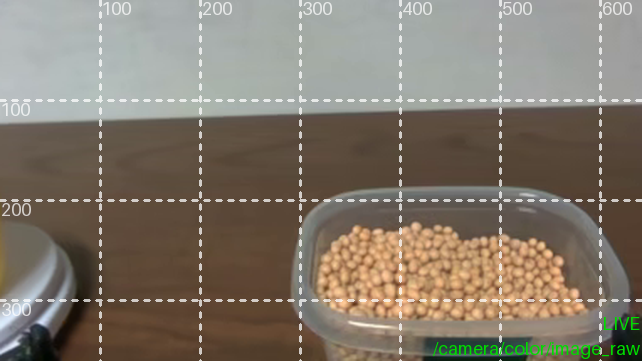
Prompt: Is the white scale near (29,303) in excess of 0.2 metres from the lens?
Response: Yes.

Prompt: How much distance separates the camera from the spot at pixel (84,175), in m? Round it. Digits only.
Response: 0.53

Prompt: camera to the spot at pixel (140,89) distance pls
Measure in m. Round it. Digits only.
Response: 0.62

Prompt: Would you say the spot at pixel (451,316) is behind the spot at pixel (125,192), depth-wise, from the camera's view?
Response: No.

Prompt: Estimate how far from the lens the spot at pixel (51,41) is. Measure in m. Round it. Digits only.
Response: 0.59

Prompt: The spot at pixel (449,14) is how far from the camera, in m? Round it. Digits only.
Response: 0.55

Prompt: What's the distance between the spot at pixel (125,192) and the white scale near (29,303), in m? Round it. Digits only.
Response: 0.19

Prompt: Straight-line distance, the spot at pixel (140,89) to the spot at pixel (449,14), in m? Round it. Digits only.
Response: 0.35

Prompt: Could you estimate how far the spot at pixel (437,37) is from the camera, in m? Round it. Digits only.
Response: 0.57

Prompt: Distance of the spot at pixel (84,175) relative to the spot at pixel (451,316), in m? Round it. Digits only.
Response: 0.41

